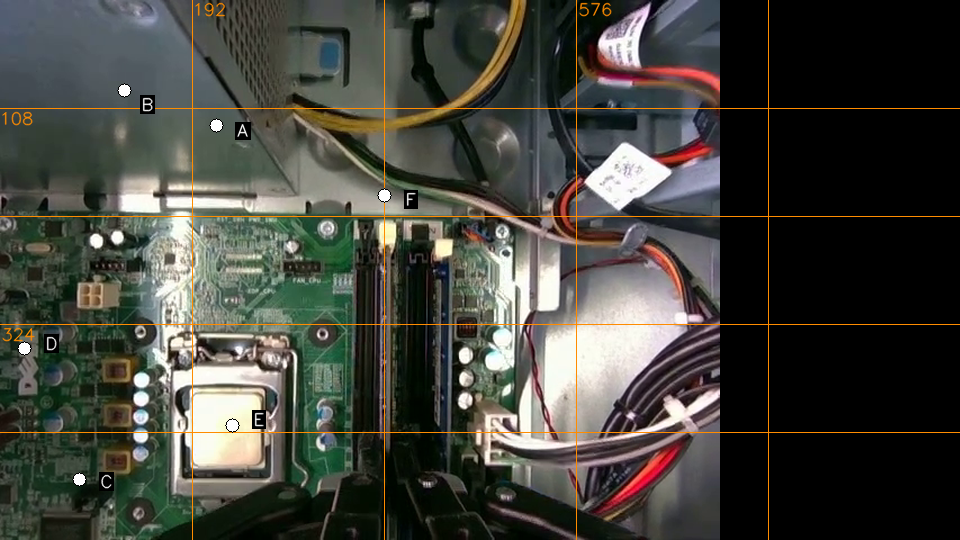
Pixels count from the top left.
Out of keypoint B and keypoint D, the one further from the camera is keypoint D.
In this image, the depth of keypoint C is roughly 18.2 cm.
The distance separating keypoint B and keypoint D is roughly 15.2 cm.
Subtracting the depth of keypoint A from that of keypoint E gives 7.6 cm.
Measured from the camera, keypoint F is 19.4 cm away.
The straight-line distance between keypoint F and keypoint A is 10.2 cm.
